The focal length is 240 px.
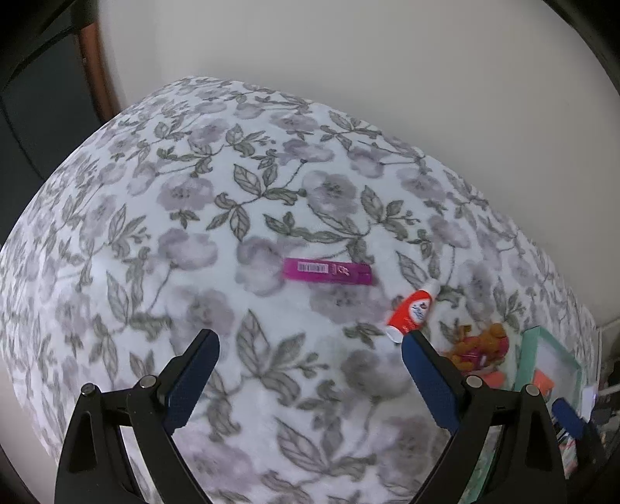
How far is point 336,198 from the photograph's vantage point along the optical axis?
26.1 centimetres

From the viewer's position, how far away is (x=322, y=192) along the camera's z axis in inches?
10.33

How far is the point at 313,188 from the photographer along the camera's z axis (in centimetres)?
26.3

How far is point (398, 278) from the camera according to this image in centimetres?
22.9

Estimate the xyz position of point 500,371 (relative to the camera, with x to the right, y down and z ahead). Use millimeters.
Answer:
(230, 125, 196)

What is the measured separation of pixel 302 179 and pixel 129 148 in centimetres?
29.8

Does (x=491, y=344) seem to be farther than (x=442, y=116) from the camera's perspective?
No

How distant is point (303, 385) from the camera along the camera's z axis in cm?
17.7

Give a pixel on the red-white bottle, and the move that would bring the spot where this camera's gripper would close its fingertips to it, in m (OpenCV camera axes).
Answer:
(410,312), offset (0.090, 0.006, 0.064)

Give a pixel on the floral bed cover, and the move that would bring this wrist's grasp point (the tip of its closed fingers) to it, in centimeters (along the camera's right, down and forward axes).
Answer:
(155, 232), offset (-16.4, -7.1, 8.4)

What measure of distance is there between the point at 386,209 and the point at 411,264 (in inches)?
2.85

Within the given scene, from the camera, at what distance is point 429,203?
28.1cm

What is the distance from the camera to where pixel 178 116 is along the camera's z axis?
12.24 inches

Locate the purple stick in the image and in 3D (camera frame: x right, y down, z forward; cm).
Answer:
(327, 271), at (1.7, 0.5, 21.1)

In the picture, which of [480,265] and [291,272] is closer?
[291,272]

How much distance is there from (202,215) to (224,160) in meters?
0.089

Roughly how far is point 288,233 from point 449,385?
0.196 metres

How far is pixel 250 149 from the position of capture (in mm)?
282

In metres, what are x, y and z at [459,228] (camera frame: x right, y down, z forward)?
(0.202, -0.050, 0.271)

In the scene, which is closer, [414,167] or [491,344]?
[491,344]
